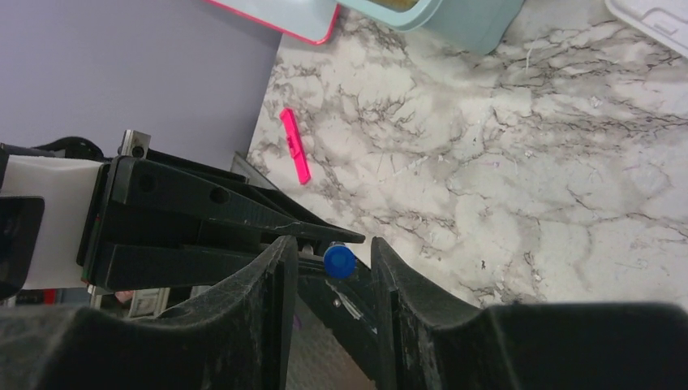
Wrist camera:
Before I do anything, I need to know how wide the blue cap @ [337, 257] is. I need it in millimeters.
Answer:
About 14 millimeters across.
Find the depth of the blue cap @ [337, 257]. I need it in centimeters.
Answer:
The camera is 15.0 centimeters from the blue cap @ [337, 257].
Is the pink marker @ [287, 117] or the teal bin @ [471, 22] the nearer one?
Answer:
The teal bin is closest.
